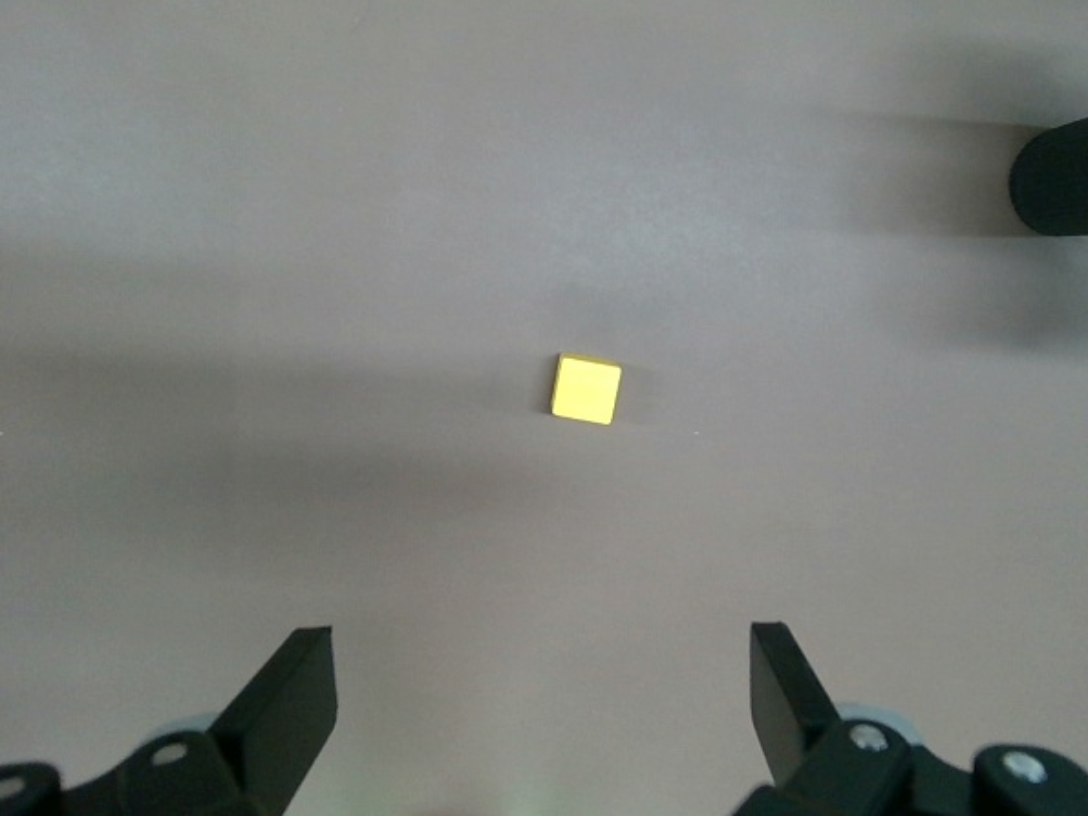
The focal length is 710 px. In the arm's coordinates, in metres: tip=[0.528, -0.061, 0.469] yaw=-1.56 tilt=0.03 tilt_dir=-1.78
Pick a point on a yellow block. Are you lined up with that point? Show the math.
Yellow block: pixel (587, 381)
Spot straight below the gripper: (554, 388)
Offset right in the picture ~ 0.028 m
Offset up in the picture ~ 0.006 m
Picture right, in the arm's axes = (cos(yaw), sin(yaw)) = (cos(-1.56), sin(-1.56)) = (0.011, -1.000)
Picture up, in the arm's axes = (-sin(yaw), cos(yaw)) = (1.000, 0.011)
Move = offset right * picture right + offset up * picture up = 0.028 * (0.011, -1.000) + 0.006 * (1.000, 0.011) = (0.006, -0.028) m
Target = tip + move = (0.528, -0.061) + (0.006, -0.028) = (0.534, -0.089) m
Distance to move = sqrt(0.006**2 + (-0.028)**2) = 0.029 m
Lined up (within 0.02 m)? 0.029 >= 0.02, so no
